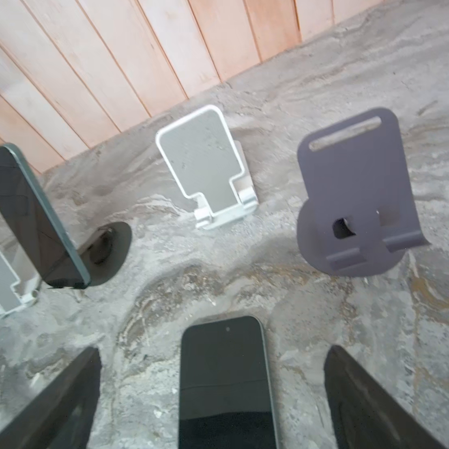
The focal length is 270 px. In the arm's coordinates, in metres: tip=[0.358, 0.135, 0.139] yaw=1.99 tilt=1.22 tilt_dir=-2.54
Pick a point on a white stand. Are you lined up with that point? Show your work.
White stand: pixel (1, 280)
Spot straight below the gripper: (292, 405)
Gap right in the image ≈ -0.326 m
Gap up in the image ≈ 0.134 m
Image right, in the arm's axes = (cos(yaw), sin(yaw)) = (cos(1.99), sin(1.99)) = (-0.407, 0.913)
Image up, in the arm's axes = (-sin(yaw), cos(yaw)) = (-0.913, -0.407)
Move = gap right × image right + gap up × image up = -0.326 × (-0.407, 0.913) + 0.134 × (-0.913, -0.407) = (0.010, -0.352) m
Target = tip + move = (0.358, 0.135) + (0.010, -0.352) = (0.368, -0.217) m
Length of the move = √(0.010² + (-0.352)²) = 0.352 m
Lined up (within 0.02 m)? 0.352 ≥ 0.02, so no
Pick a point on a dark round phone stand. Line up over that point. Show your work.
Dark round phone stand: pixel (104, 250)
Spot straight below the gripper: (292, 405)
Gap right in the image ≈ -0.196 m
Gap up in the image ≈ 0.157 m
Image right, in the arm's axes = (cos(yaw), sin(yaw)) = (cos(1.99), sin(1.99)) = (-0.407, 0.913)
Image up, in the arm's axes = (-sin(yaw), cos(yaw)) = (-0.913, -0.407)
Move = gap right × image right + gap up × image up = -0.196 × (-0.407, 0.913) + 0.157 × (-0.913, -0.407) = (-0.064, -0.243) m
Target = tip + move = (0.358, 0.135) + (-0.064, -0.243) = (0.294, -0.108) m
Length of the move = √((-0.064)² + (-0.243)²) = 0.251 m
Lined up to begin with (within 0.02 m)? 0.251 ≥ 0.02, so no
